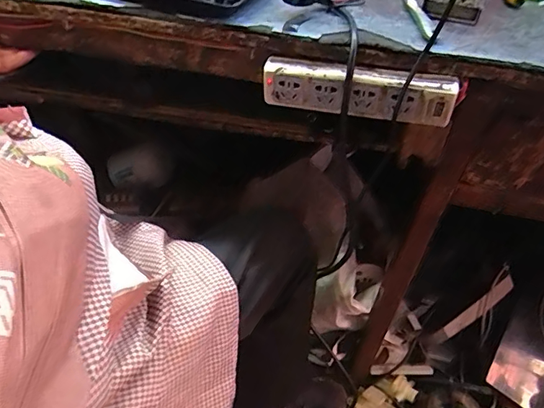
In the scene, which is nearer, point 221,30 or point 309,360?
point 221,30

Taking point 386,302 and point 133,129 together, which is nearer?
point 386,302

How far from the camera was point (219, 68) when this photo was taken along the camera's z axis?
56.7 centimetres

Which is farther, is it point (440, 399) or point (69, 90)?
point (440, 399)

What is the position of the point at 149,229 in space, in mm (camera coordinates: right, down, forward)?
(-159, 33, 609)

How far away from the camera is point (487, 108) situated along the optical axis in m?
0.52

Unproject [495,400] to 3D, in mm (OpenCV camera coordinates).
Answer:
(463, 406, 958)

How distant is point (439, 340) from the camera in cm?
101.1

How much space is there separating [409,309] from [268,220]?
1.547ft

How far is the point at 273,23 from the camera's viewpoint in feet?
1.69

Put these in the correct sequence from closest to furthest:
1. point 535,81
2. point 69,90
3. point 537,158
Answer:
point 535,81
point 537,158
point 69,90

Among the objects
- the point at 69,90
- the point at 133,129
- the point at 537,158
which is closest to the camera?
the point at 537,158

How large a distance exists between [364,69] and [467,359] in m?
0.77

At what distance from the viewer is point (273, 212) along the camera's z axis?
680 mm

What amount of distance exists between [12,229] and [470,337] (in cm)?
98.1

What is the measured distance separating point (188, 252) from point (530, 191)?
45.2 centimetres

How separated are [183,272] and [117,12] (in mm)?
313

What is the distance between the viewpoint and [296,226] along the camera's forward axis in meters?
0.67

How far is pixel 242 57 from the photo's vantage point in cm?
54.3

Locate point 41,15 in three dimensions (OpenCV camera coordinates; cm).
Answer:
(-28.0, -22.9, 56.5)

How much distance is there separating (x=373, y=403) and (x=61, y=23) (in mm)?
899

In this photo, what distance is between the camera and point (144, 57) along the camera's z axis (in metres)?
0.58

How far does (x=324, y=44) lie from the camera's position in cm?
50.6
